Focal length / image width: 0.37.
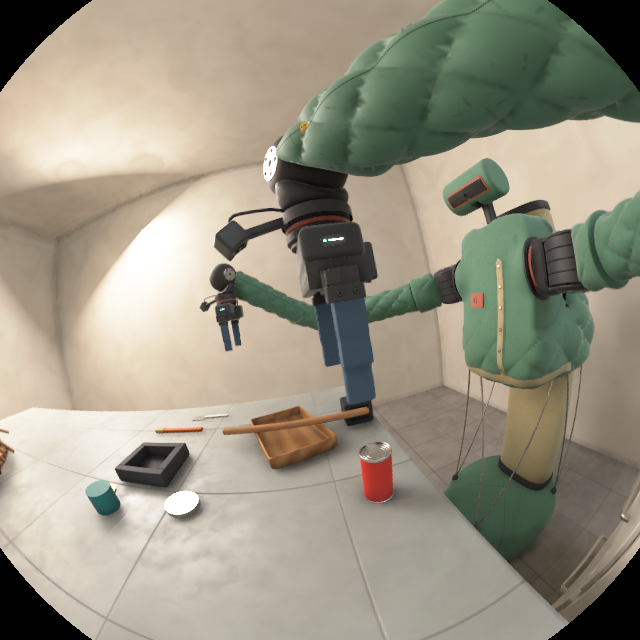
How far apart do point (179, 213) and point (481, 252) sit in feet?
8.284

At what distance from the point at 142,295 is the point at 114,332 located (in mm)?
574

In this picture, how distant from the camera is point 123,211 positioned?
185.7 centimetres

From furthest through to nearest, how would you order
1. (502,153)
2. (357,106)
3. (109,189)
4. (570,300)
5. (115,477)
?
(109,189) → (502,153) → (570,300) → (115,477) → (357,106)

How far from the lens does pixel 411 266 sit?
7.320 feet

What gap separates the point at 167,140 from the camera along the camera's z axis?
127.7cm

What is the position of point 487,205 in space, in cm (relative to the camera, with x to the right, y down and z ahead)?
(48.7, -33.3, 51.1)

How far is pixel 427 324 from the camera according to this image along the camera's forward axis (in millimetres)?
2261

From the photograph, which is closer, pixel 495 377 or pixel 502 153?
pixel 495 377

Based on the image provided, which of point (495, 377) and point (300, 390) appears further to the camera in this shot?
point (300, 390)

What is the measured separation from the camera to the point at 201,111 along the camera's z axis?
1118 mm

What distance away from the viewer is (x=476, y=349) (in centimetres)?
57.1

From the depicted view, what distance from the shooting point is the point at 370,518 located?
0.238 metres

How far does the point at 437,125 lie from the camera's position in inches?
3.28

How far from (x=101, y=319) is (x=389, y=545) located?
3.048 m

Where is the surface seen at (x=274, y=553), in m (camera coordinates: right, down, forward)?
(-0.057, 0.294, 0.190)

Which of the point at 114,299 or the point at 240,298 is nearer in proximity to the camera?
the point at 240,298

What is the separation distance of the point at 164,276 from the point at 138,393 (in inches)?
50.44

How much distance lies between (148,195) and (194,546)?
9.755ft

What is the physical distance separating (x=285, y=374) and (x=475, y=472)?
1711mm

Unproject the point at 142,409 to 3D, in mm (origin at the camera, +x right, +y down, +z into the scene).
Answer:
(-1921, 969, 1930)

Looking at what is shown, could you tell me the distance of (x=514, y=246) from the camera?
42.2cm

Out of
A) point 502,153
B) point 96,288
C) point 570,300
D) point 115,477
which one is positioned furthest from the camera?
point 96,288
